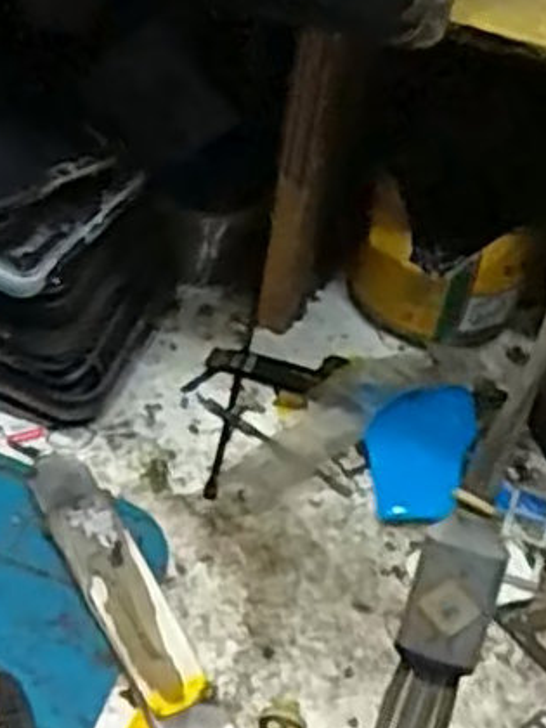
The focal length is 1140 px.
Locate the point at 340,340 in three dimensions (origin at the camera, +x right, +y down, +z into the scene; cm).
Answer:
(2.5, -0.9, 43.2)

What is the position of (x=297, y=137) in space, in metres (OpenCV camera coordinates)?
(0.008, -0.073, 0.367)

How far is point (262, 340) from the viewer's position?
0.426 metres

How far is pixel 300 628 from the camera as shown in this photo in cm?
34.7

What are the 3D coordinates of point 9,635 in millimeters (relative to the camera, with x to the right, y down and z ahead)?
(-76, 78, 330)

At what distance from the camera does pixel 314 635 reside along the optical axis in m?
0.346

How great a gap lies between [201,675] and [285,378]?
0.122m

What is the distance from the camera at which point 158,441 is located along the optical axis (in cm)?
38.9

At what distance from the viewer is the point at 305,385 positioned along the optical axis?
41.1 centimetres

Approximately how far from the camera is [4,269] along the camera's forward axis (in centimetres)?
33.2

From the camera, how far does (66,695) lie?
32.1 centimetres

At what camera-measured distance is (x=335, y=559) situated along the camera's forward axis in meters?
0.366

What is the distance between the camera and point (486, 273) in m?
0.406

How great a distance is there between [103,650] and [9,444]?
8.3 cm
